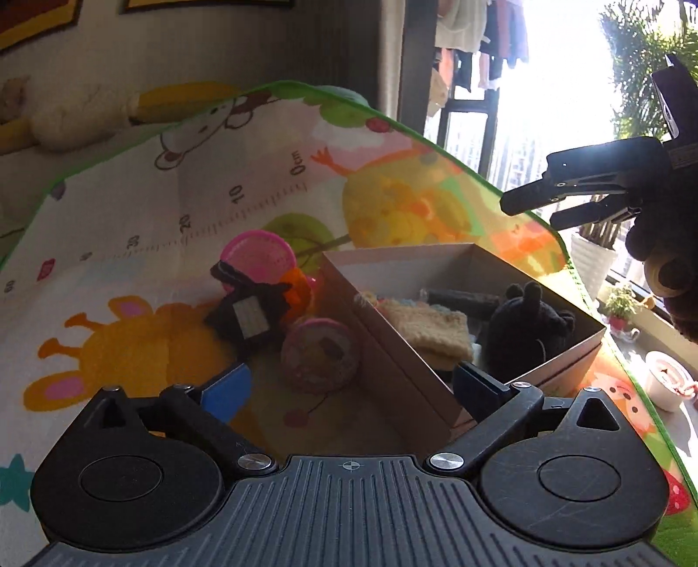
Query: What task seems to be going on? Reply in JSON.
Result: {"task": "putting toys into a box"}
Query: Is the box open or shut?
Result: Open at the top
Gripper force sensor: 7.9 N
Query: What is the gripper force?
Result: 7.9 N
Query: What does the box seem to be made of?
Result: The box seems to be made of cardboard.
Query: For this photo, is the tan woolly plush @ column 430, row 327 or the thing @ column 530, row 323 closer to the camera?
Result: The thing @ column 530, row 323 is nearer the lens.
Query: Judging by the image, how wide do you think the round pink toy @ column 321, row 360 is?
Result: My estimate is 56 mm.
